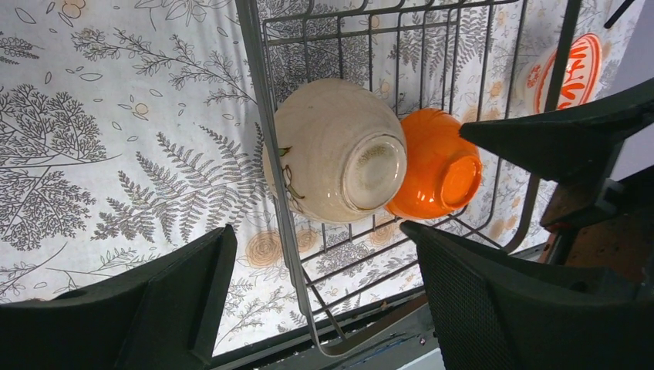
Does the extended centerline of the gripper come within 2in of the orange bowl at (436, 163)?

no

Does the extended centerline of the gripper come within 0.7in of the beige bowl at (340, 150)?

no

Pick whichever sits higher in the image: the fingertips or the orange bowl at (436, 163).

the orange bowl at (436, 163)

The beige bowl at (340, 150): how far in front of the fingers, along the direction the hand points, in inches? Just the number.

3

